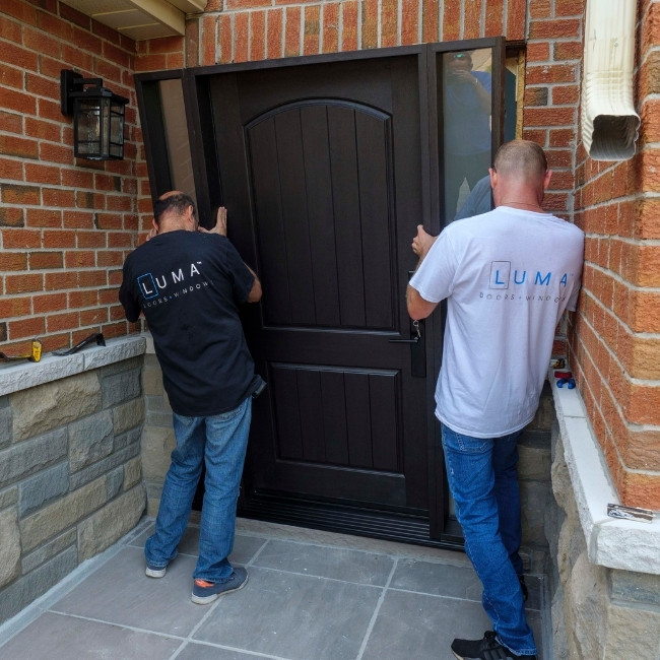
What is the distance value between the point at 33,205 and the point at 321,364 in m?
1.54

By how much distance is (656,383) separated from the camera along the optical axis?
134 centimetres

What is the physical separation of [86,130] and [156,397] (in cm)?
142

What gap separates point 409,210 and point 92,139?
1.51 meters

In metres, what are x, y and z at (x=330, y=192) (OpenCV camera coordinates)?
(0.00, -0.67, 3.06)

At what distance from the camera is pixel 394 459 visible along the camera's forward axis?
3299mm

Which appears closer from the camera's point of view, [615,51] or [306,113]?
[615,51]

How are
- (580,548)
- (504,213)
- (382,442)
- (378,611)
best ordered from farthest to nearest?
(382,442) > (378,611) > (504,213) > (580,548)

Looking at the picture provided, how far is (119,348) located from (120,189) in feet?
2.72

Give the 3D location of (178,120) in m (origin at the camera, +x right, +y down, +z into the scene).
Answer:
(-0.77, -1.07, 3.21)

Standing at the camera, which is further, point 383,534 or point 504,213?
point 383,534

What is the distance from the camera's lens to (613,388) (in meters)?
1.54

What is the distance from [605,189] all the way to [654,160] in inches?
20.2

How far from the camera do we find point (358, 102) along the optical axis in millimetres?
2908

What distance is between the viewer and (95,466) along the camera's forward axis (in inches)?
125

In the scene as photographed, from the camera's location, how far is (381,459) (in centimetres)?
332

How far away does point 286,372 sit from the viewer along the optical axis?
3.38 meters

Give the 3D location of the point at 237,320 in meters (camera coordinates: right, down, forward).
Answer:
(-0.42, -0.04, 2.88)

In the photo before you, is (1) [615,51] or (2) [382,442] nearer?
(1) [615,51]

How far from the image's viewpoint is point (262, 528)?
350 centimetres

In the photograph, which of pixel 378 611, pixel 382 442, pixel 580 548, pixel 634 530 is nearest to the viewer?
pixel 634 530

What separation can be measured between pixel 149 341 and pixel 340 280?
1.09 m

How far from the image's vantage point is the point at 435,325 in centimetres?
301
